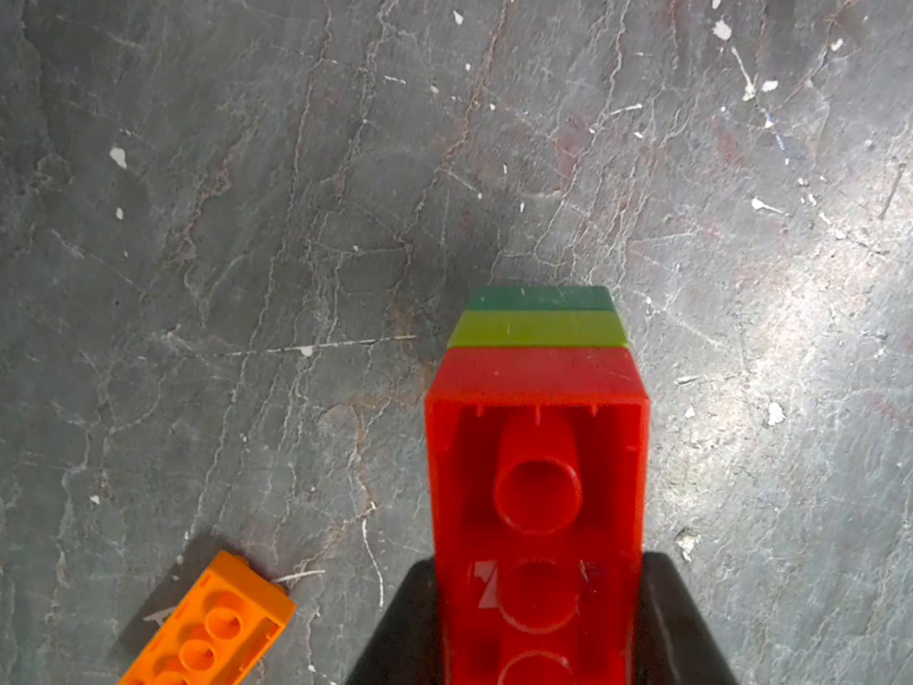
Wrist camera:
the orange brick located at 233,614 left/right from fingers:
left 0.105 m
the orange brick located at 233,614 vertical misalignment, end effector frame:
down 0.100 m
end effector to the orange brick located at 233,614 axial:
0.065 m
